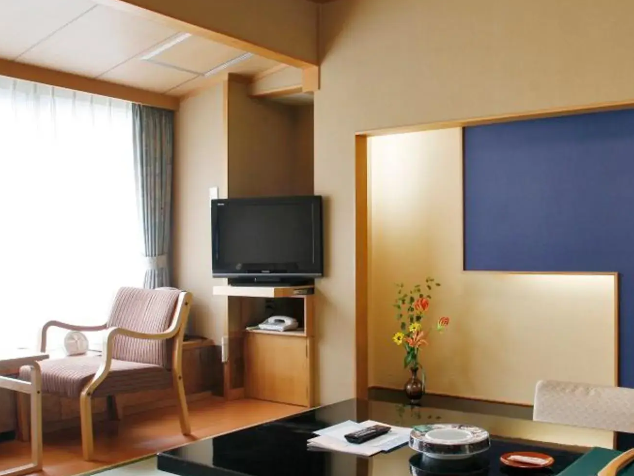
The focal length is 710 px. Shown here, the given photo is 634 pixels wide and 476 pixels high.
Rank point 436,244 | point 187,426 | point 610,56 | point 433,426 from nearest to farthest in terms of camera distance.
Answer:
point 433,426, point 610,56, point 187,426, point 436,244

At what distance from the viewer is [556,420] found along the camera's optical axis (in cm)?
254

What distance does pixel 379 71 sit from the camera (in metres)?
4.59

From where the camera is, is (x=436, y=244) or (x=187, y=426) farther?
(x=436, y=244)

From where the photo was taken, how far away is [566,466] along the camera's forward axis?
1.91 m

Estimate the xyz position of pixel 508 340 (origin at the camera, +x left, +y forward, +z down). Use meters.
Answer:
(-1.35, 4.86, 0.72)

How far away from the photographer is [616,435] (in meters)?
2.19

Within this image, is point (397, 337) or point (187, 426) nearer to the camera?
point (187, 426)

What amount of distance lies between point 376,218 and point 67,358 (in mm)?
2442

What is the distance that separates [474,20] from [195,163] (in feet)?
8.08

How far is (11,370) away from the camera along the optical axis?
4024 mm

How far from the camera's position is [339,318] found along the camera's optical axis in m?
4.79

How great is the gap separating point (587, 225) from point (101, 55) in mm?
3315

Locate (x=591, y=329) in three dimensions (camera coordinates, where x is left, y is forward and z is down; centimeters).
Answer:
(-178, 443, 59)

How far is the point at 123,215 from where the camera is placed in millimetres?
5454

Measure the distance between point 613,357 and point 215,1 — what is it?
10.4 feet

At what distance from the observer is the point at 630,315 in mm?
4116

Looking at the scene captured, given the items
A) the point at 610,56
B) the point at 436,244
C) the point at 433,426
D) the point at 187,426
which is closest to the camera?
the point at 433,426

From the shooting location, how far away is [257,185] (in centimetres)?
556

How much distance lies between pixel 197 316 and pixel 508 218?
2.51 metres

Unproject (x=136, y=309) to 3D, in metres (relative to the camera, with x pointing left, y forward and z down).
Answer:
(1.15, 4.73, 0.46)

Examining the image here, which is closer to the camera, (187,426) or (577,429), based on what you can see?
(577,429)

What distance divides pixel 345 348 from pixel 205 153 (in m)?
1.89
